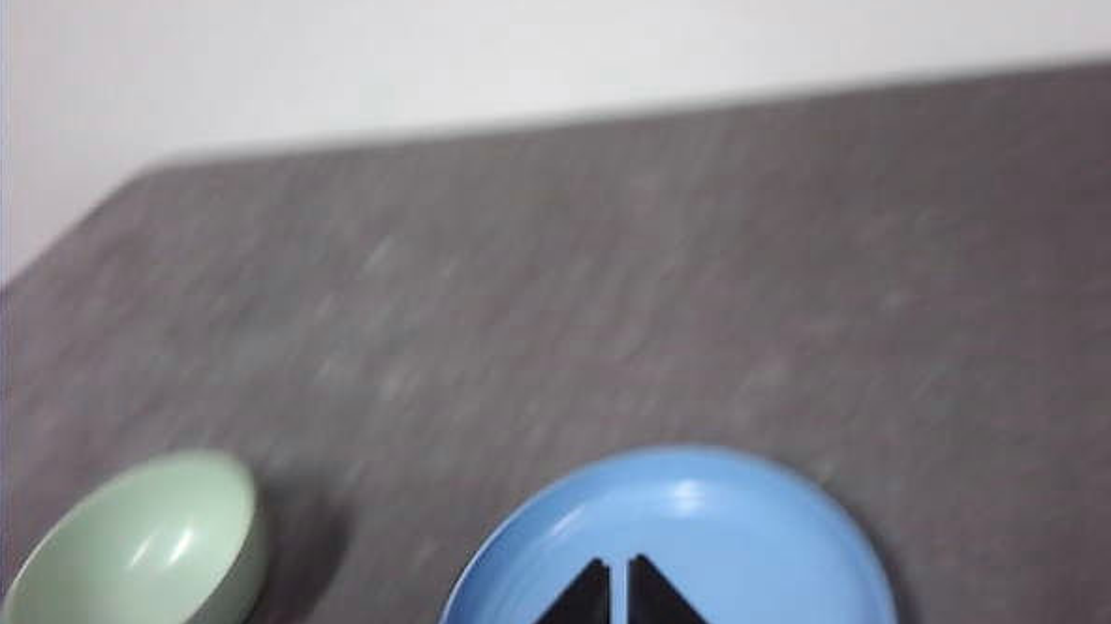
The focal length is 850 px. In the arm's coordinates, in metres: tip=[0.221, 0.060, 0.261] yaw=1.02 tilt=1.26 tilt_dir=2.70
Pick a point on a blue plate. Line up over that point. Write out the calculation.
Blue plate: pixel (730, 555)
Where the gripper would land: below the picture
Offset right in the picture ≈ -0.013 m
Offset up in the picture ≈ 0.178 m
Picture right, in the arm's axes = (cos(yaw), sin(yaw)) = (cos(1.02), sin(1.02)) = (0.523, 0.852)
Picture up, in the arm's axes = (-sin(yaw), cos(yaw)) = (-0.852, 0.523)
Move = offset right * picture right + offset up * picture up = -0.013 * (0.523, 0.852) + 0.178 * (-0.852, 0.523) = (-0.158, 0.082) m
Target = tip + move = (0.221, 0.060) + (-0.158, 0.082) = (0.063, 0.142) m
Length of the move = sqrt((-0.158)^2 + 0.082^2) = 0.178 m
Lined up to begin with (within 0.02 m)? 0.178 >= 0.02, so no
